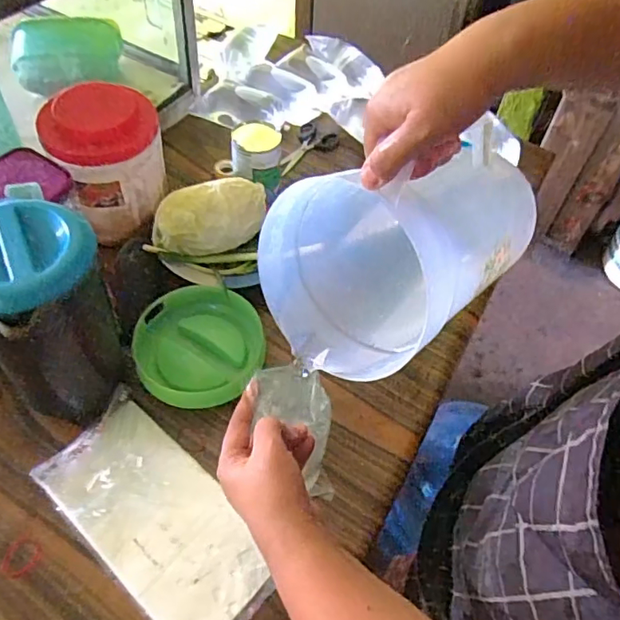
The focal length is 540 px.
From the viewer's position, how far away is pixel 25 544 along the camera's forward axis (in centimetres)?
53.8

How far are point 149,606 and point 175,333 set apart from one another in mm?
297

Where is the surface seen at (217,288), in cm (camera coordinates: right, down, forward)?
(-12.1, -2.9, 70.4)

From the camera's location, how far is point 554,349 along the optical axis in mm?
1428

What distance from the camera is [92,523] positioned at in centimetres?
54.7

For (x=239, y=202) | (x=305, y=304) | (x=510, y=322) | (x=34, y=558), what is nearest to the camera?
(x=305, y=304)

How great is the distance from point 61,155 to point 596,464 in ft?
2.159

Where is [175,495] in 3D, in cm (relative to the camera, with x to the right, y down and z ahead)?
(-14.0, 19.3, 57.2)

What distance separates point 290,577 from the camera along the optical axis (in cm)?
34.6

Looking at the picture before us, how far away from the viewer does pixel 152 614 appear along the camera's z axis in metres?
0.511

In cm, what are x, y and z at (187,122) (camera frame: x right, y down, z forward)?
(-21.5, -32.9, 93.4)

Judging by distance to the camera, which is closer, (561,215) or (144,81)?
(144,81)

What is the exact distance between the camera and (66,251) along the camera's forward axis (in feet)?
1.567

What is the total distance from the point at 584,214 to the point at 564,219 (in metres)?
0.054

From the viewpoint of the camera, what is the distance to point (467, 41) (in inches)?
12.14

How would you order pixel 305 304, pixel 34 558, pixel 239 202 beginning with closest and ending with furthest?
pixel 305 304, pixel 34 558, pixel 239 202

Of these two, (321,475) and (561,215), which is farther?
(561,215)

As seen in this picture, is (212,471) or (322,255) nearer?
(322,255)

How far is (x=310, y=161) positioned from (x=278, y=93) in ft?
0.467

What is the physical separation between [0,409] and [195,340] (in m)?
0.225

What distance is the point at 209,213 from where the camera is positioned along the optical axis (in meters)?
0.698

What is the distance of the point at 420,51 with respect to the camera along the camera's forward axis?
171.1 centimetres

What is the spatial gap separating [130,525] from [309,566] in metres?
0.283
